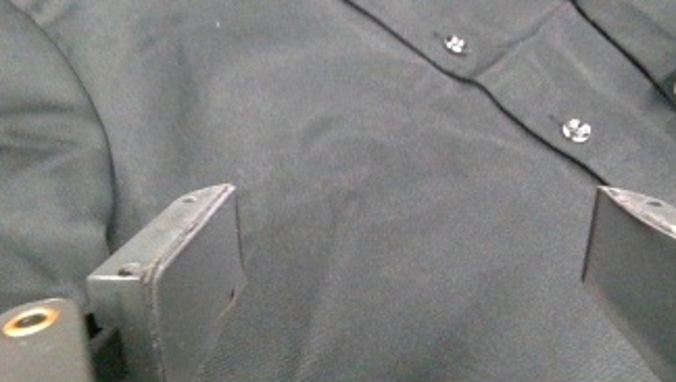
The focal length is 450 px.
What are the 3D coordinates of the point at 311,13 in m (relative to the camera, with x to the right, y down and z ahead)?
(-0.012, -0.084, 0.215)

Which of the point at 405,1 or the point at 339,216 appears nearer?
the point at 339,216

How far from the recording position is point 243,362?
136 mm

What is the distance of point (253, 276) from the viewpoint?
14.8 centimetres

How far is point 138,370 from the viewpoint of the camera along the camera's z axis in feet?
0.23

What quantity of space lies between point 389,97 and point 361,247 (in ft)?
0.22

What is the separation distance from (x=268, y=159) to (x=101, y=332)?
10.9cm

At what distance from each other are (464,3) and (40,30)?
192 mm

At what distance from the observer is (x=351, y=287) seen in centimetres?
14.7

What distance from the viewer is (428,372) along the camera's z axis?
134 millimetres

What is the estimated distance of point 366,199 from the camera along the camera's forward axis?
0.534ft

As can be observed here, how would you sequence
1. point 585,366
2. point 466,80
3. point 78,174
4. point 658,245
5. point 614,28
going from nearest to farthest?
1. point 658,245
2. point 585,366
3. point 78,174
4. point 466,80
5. point 614,28

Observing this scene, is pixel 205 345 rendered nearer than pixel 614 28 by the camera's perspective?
Yes

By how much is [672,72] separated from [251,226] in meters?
0.20

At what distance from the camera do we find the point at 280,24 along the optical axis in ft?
0.69

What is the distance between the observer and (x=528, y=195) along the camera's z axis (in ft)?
0.54

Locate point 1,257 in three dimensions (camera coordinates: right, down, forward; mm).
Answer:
(-107, 21, 152)

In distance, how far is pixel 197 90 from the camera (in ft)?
0.62

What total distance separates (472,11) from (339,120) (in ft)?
0.31

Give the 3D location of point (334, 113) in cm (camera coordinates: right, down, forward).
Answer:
(-0.1, -3.1, 18.2)

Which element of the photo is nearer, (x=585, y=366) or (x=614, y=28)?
(x=585, y=366)

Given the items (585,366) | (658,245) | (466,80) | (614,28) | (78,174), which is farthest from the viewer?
(614,28)

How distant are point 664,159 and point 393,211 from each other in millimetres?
116
